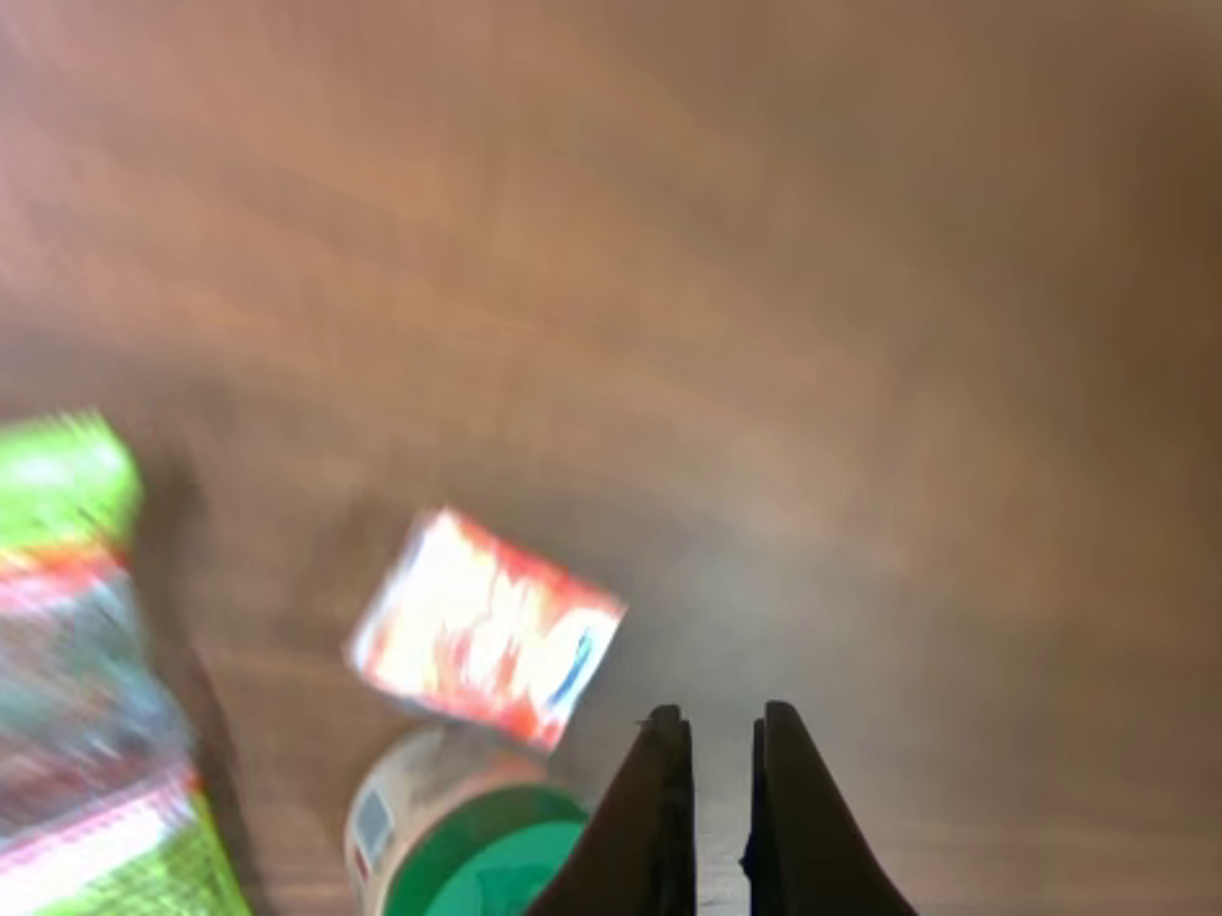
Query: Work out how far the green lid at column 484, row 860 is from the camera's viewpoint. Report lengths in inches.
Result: It's 8.2 in away.
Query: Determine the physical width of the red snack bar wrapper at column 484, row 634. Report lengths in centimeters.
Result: Close to 7.5 cm.
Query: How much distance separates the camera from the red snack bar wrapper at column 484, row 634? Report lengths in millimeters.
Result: That's 268 mm.
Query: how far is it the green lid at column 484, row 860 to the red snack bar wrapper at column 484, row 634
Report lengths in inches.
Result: Estimated: 3.0 in.
